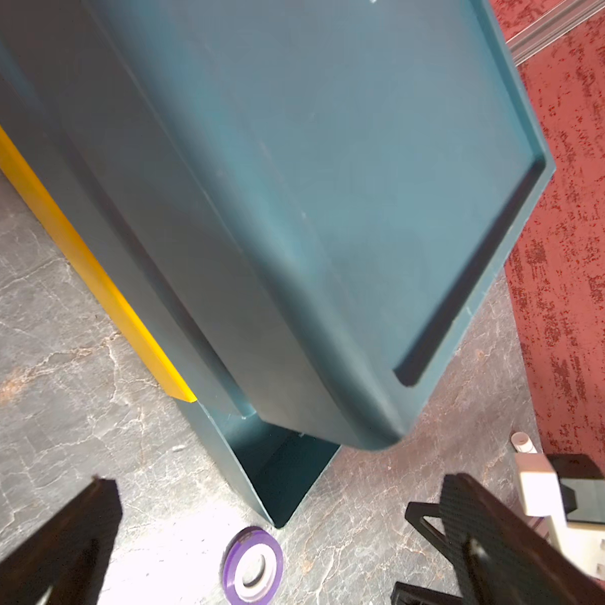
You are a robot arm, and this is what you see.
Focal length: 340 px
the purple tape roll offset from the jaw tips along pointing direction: 10.7 cm
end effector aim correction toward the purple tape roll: left by 2.1 cm, down by 22.1 cm
